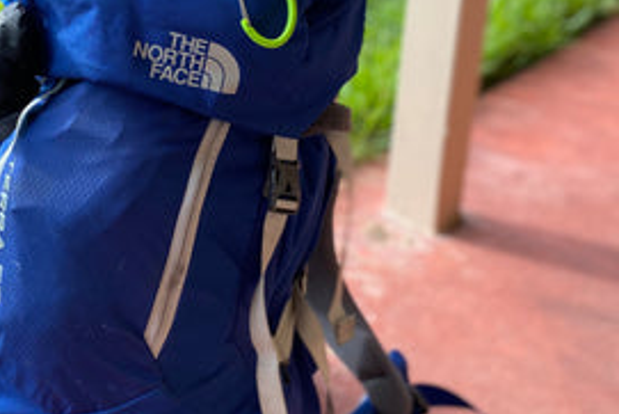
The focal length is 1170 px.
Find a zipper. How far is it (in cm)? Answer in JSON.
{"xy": [183, 236], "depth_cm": 93.4}
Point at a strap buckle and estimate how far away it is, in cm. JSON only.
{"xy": [284, 179], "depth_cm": 96.1}
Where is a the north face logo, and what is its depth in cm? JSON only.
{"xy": [190, 62], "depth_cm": 90.3}
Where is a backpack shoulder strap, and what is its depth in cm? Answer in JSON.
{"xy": [343, 300], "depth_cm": 116.7}
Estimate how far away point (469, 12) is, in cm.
154.5
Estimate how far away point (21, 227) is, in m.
0.94
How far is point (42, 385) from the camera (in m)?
0.95
